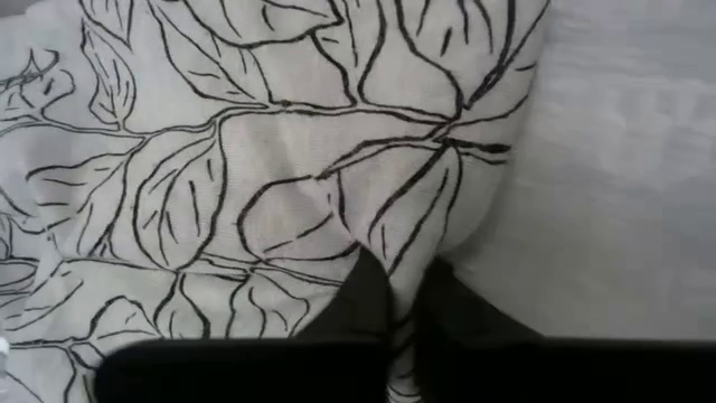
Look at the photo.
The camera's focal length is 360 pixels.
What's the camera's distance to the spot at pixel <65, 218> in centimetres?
13.4 cm
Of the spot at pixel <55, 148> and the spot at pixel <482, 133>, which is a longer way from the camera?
The spot at pixel <55, 148>
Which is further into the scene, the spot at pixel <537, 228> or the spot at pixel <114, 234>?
The spot at pixel <114, 234>
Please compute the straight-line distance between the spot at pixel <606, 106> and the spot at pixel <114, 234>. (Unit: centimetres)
15.3 cm
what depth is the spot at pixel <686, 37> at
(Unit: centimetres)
7.6 cm
